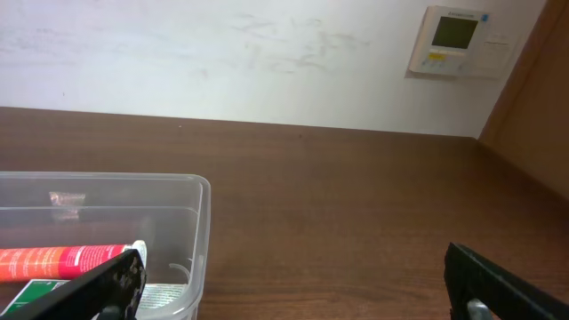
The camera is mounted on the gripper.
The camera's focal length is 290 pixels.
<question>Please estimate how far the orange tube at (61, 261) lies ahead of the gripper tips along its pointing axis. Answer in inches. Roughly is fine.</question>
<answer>4 in</answer>
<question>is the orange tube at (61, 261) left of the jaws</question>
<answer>Yes</answer>
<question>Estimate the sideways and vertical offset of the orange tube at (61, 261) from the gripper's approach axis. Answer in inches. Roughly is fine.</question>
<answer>Left: 7 in, then down: 4 in</answer>
